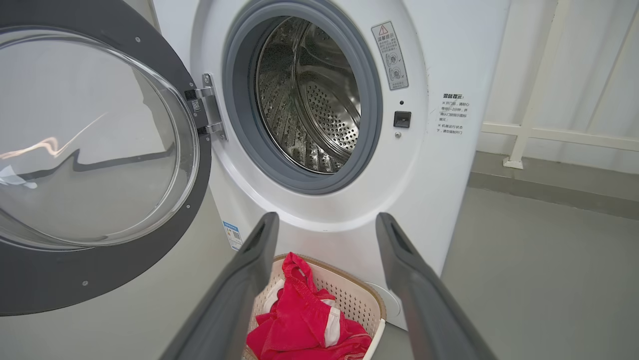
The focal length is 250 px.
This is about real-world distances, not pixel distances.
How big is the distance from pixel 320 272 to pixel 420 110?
39.6 centimetres

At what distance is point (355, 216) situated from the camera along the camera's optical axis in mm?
466

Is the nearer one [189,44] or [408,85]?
[408,85]

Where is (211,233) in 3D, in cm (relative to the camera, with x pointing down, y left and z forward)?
(12.6, 40.6, 92.9)

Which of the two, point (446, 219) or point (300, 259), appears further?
point (300, 259)

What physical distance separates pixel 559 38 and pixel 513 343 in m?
1.010

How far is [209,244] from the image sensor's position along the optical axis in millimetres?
874

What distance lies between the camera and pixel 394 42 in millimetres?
300

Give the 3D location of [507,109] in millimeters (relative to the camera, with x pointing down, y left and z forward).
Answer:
(-409, -845, 1067)

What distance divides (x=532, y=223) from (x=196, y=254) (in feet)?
3.864

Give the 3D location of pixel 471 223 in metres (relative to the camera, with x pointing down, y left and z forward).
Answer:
(0.081, -0.542, 0.860)

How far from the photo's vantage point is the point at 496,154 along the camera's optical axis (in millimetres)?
1157

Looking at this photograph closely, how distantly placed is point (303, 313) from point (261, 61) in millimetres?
516

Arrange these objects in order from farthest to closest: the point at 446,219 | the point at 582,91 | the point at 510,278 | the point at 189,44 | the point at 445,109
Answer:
the point at 582,91, the point at 510,278, the point at 189,44, the point at 446,219, the point at 445,109

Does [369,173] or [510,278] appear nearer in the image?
[369,173]

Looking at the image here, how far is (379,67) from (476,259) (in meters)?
0.657

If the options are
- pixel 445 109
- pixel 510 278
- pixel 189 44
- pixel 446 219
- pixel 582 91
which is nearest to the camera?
pixel 445 109

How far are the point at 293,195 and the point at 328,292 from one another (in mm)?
242

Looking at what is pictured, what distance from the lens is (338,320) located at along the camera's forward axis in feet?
1.581

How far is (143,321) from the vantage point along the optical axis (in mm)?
628

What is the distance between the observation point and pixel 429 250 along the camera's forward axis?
39.5 centimetres

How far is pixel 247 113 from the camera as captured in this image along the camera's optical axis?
0.535 metres

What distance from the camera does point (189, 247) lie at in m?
0.874
